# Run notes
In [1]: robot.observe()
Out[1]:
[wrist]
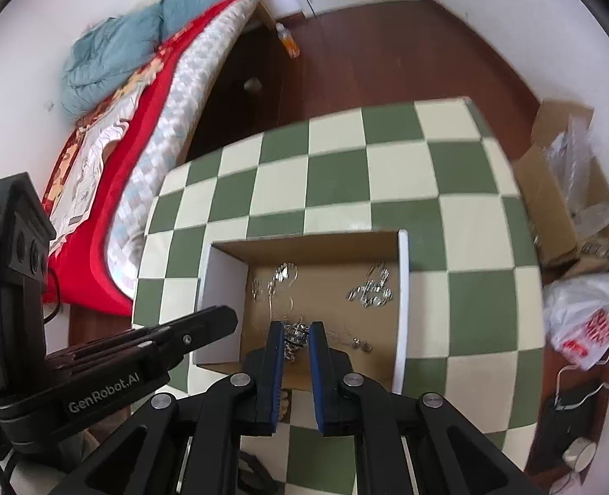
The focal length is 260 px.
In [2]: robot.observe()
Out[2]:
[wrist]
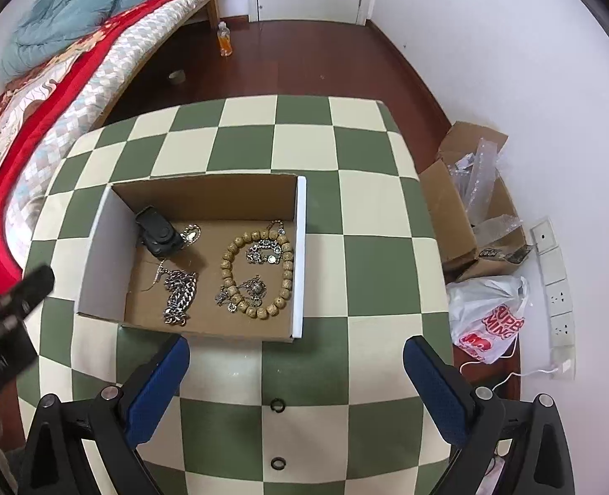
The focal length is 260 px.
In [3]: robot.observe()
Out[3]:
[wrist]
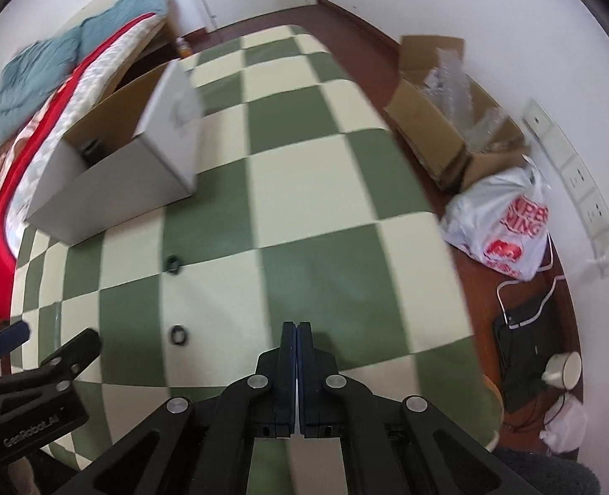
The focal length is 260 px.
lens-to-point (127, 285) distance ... 16.5 centimetres
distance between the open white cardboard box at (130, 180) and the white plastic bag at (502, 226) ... 60.8 centimetres
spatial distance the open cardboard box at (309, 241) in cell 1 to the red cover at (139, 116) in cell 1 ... 70.1 centimetres
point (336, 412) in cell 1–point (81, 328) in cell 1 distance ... 193.2 centimetres
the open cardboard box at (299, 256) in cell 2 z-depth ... 16.7 centimetres
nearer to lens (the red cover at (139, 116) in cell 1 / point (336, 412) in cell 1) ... point (336, 412) in cell 1
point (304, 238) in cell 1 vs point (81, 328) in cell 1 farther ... point (81, 328) in cell 1
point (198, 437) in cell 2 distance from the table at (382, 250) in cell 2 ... 25.2 centimetres
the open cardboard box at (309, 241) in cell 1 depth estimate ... 21.4 centimetres
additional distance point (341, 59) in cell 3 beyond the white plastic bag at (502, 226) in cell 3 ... 55.8 centimetres
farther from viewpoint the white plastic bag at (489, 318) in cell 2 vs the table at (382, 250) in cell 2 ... the white plastic bag
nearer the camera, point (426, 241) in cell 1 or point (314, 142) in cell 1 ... point (426, 241) in cell 1
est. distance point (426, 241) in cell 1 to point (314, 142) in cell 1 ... 19.6 centimetres
